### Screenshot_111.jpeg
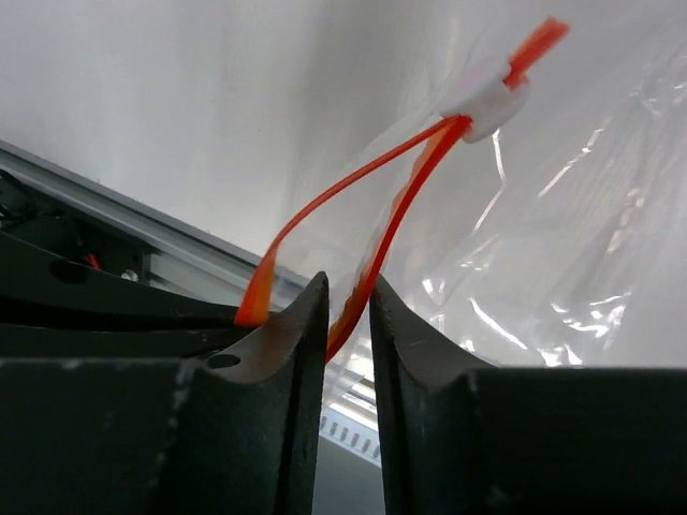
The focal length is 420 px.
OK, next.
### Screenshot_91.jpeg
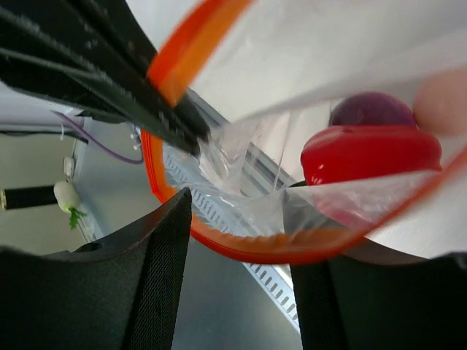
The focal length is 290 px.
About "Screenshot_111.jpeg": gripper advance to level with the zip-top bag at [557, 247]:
95 mm.
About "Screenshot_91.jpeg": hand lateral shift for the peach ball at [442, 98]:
Right 187 mm.
